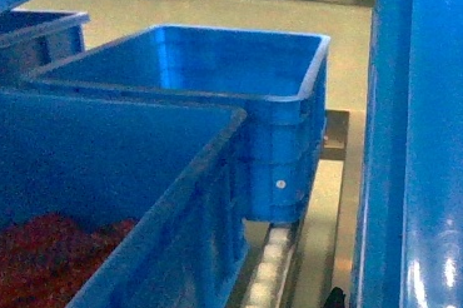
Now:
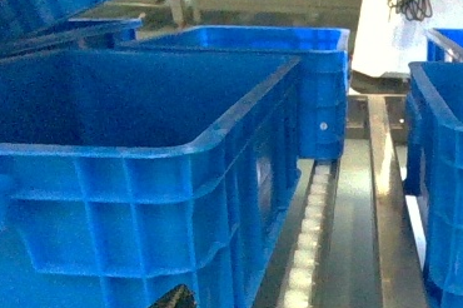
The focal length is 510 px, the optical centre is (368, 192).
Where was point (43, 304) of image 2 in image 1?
out of view
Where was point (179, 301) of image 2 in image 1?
on the gripper
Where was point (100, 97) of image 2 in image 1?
[2, 145]
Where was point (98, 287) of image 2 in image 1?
out of view
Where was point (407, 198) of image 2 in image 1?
hidden
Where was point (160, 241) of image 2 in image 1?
out of view
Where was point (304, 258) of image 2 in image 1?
out of view
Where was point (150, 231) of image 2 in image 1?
out of view
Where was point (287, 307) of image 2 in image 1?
out of view
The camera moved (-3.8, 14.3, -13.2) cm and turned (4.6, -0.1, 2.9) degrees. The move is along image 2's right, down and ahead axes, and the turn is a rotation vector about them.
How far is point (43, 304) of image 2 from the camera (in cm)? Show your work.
In image 1: out of view, so can't triangulate
Estimated depth ≈ 31.0 cm
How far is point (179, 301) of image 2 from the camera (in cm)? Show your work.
In image 1: it moves with the camera, so can't triangulate
Estimated depth ≈ 9.4 cm
